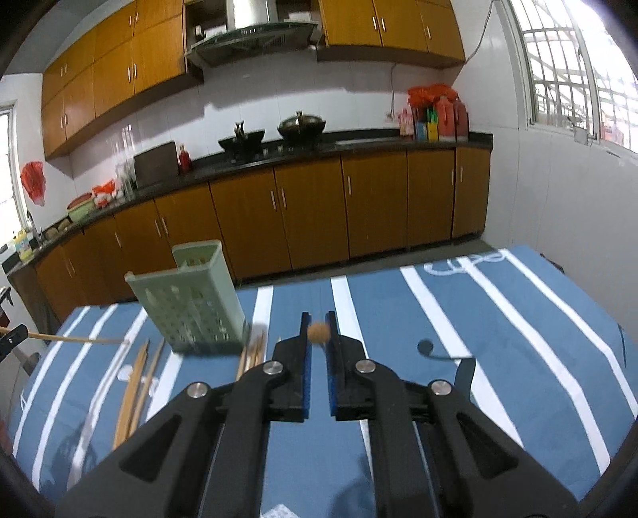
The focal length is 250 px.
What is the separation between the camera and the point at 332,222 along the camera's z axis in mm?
1485

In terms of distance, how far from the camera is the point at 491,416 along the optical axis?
0.567 feet

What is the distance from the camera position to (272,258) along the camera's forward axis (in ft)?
5.058

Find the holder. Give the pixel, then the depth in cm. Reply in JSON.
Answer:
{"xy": [191, 303], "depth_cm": 26.4}

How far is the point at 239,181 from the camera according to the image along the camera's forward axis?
1276mm

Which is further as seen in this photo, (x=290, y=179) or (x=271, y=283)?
(x=271, y=283)

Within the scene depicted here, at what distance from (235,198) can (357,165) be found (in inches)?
28.65

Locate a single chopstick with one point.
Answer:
(318,332)

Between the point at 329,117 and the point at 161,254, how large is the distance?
1.572m

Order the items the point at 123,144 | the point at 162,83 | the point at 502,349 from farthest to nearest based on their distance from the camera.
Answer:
the point at 123,144
the point at 162,83
the point at 502,349

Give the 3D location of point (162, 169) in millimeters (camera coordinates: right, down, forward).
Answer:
(-1249, -723, 1587)

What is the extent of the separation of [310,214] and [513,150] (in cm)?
147.9

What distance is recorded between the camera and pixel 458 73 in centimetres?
132.4

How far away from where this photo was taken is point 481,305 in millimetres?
328

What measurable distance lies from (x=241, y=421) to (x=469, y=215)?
1.970 meters

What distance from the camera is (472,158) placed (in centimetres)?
137.3

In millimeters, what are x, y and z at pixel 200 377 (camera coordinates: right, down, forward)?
(-157, 159, 275)

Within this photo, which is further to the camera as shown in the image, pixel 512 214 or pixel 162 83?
pixel 512 214

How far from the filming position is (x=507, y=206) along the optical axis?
1350mm
